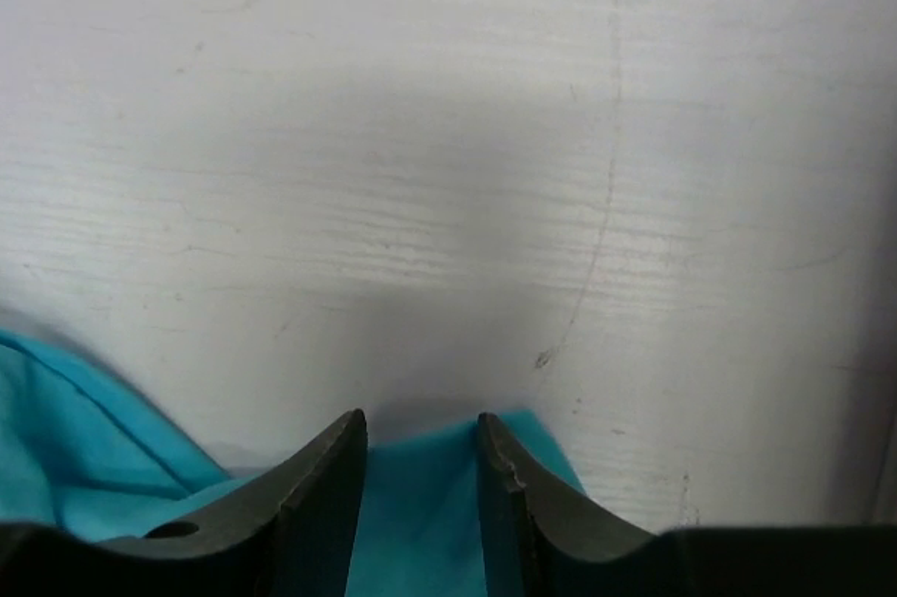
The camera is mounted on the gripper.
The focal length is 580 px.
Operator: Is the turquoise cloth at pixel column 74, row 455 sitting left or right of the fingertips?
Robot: Left
